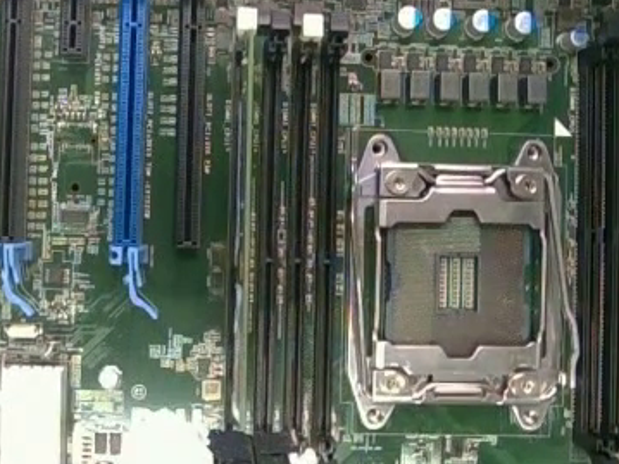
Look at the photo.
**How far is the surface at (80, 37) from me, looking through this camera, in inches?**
About 8.7 inches

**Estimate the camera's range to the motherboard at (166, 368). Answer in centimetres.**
About 23.6 centimetres

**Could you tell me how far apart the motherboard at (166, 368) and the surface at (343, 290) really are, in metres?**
About 0.068 metres

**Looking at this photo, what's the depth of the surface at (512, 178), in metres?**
About 0.249 metres

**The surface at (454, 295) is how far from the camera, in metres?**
About 0.249 metres

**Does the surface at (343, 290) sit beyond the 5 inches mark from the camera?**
Yes

